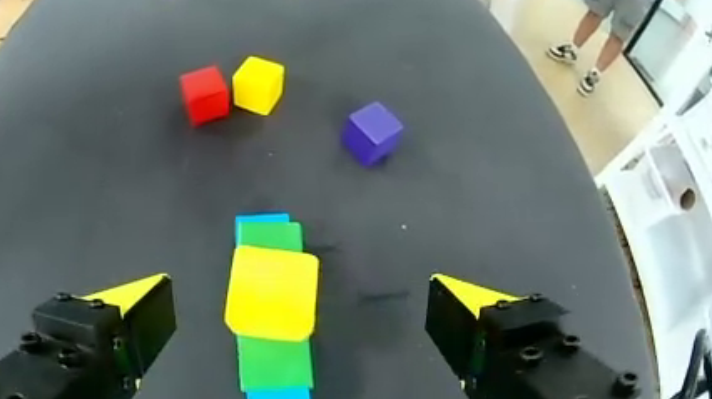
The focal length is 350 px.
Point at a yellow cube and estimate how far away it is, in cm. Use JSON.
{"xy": [259, 77], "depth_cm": 26.3}
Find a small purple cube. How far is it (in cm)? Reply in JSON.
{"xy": [371, 134], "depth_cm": 24.2}
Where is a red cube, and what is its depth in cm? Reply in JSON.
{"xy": [204, 89], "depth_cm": 25.2}
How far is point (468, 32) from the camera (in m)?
0.393
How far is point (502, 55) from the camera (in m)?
0.372
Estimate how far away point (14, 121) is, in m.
0.250
